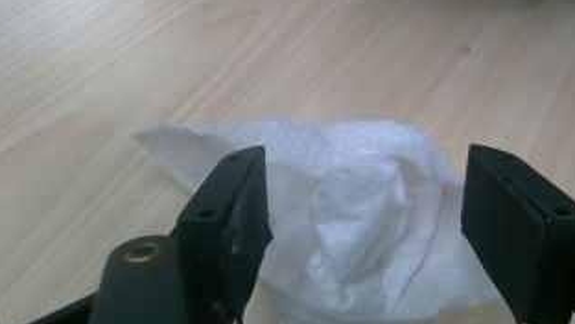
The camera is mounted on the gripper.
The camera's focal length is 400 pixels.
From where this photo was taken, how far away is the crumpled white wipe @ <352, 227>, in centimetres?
about 7.9 cm
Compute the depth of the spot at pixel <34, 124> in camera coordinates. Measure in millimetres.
about 158 mm
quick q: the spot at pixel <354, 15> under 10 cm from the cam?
no
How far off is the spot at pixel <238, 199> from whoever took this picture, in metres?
about 0.078 m
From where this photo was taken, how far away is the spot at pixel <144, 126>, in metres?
about 0.156 m
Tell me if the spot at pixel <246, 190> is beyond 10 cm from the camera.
no
